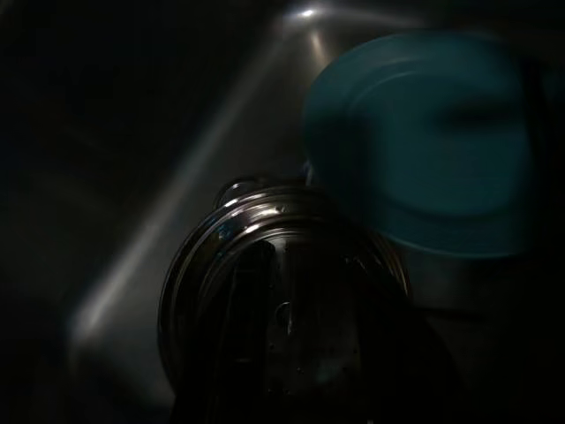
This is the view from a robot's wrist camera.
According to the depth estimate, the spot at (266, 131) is 12.8 inches from the camera.
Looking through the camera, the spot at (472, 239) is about 8.6 inches away.
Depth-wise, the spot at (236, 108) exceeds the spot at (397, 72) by 2.5 inches.
